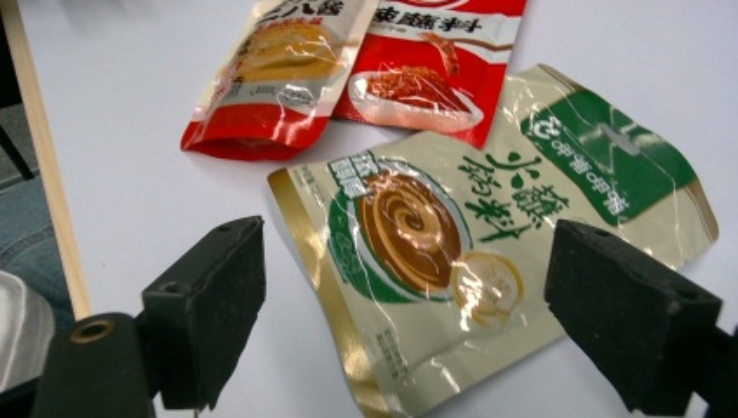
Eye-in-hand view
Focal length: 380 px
Question: what is distance between point (248, 345) and point (531, 397)
a. 0.226 m
b. 0.106 m
Answer: b.

Question: what is distance of point (305, 126) to the camera
a. 0.297 m
b. 0.181 m
Answer: b.

Question: I want to know how far point (603, 121) is from point (307, 295).
a. 0.082 m
b. 0.038 m
c. 0.174 m
Answer: c.

Question: What is the distance between the camera and point (531, 397)?
a. 0.131 m
b. 0.275 m
Answer: a.

Question: Please report the distance between the lens and point (307, 295).
a. 0.261 m
b. 0.157 m
Answer: b.

